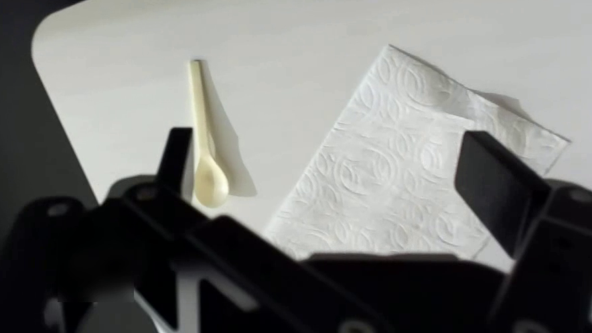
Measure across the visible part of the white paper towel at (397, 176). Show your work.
Actual size ≈ 17.6 cm
Endpoints: (329, 133), (487, 235)
Apparent size = √((487 − 329)² + (235 − 133)²) = 188 px
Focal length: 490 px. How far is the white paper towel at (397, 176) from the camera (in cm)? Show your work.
Distance from the camera = focal length × actual size / apparent size = 490 × 17.6 / 188 = 45.9 cm
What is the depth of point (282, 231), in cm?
48.6
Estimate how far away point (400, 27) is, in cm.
41.4
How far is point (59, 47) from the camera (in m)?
0.466
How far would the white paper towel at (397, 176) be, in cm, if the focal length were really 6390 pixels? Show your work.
Distance from the camera = focal length × actual size / apparent size = 6390 × 17.6 / 188 = 598.2 cm
